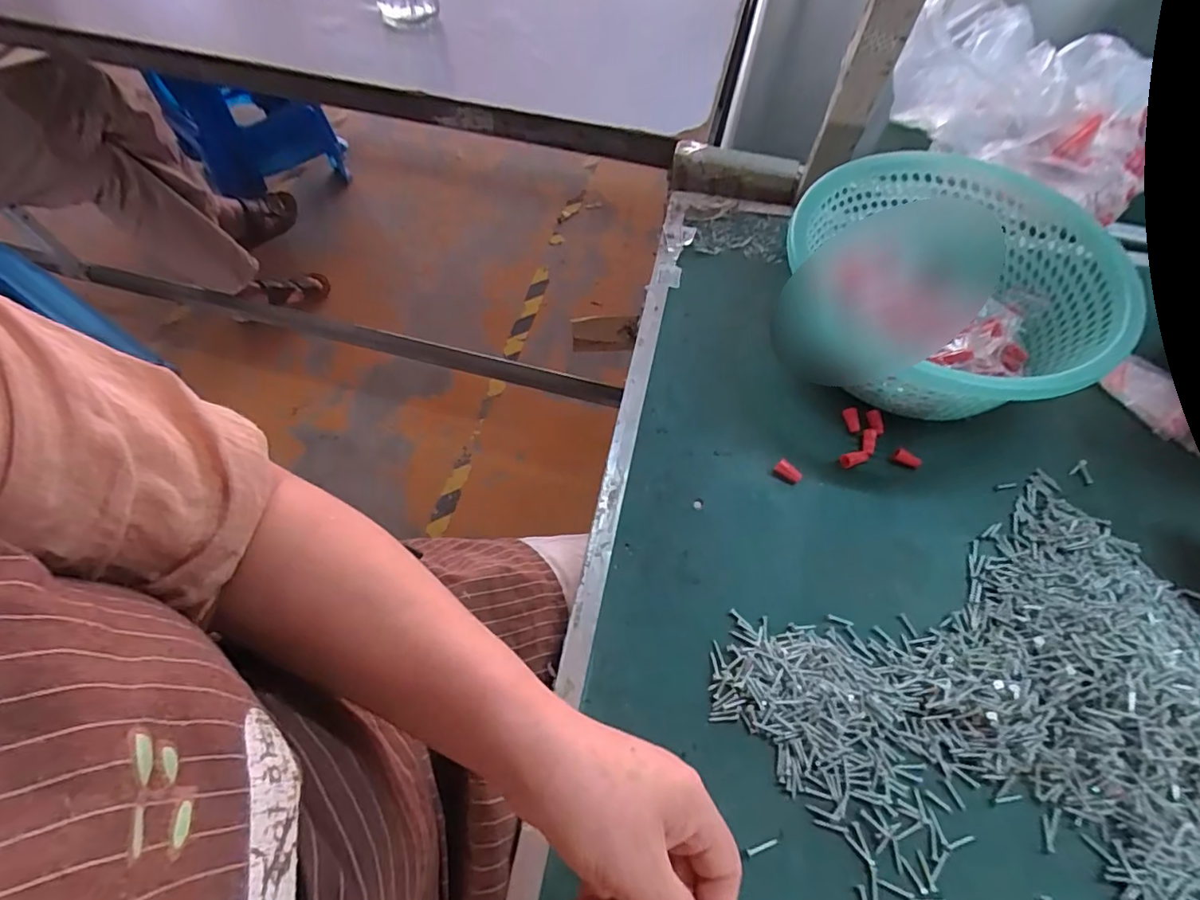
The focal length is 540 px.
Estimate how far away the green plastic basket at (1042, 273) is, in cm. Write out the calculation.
Endpoints: (788, 266), (1136, 269)
Real size ≈ 32.9 cm
Size in the image = √((1136 - 788)² + (269 - 266)²) = 348 px
Depth = focal length × real size / size in the image = 540 × 32.9 / 348 = 51.1 cm
